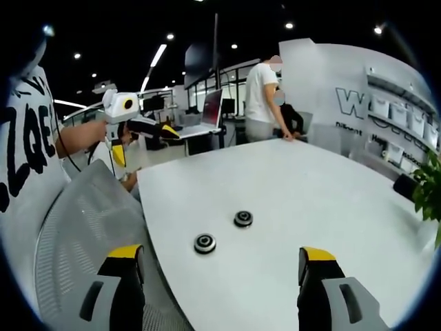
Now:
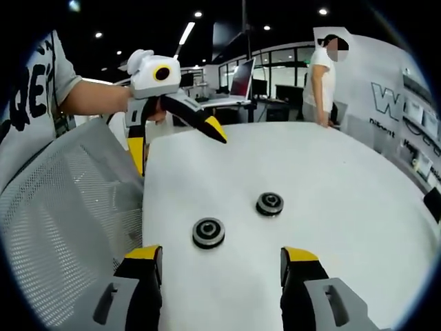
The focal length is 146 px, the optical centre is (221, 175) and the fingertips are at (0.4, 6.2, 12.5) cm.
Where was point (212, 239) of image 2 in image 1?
[208, 247]
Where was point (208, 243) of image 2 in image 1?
[205, 250]
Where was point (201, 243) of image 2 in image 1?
[200, 250]
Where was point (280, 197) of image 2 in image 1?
[249, 213]
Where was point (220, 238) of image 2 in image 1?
[213, 246]
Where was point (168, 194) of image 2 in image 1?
[162, 216]
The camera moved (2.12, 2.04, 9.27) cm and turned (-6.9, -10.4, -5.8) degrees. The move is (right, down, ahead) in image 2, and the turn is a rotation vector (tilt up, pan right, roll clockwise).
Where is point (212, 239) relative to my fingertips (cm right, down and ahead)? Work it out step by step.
Match in image 1: (208, 247)
Lens distortion: too large to triangulate
Depth by eye ≈ 16.4 cm
Right of the camera ≈ -1.1 cm
Down from the camera ≈ 7.6 cm
Offset = (right, down, depth) - fingertips = (-1.1, 7.6, 16.4) - (0.4, 6.2, 12.5) = (-1.5, 1.4, 3.9) cm
Between the fingers? no
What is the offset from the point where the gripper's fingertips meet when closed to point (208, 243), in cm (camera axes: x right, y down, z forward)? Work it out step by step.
Match in image 1: (205, 250)
Lens distortion: too large to triangulate
Depth by eye ≈ 16.2 cm
Right of the camera ≈ -1.6 cm
Down from the camera ≈ 8.1 cm
Offset = (right, down, depth) - fingertips = (-1.6, 8.1, 16.2) - (0.4, 6.2, 12.5) = (-2.0, 1.9, 3.7) cm
Between the fingers? no
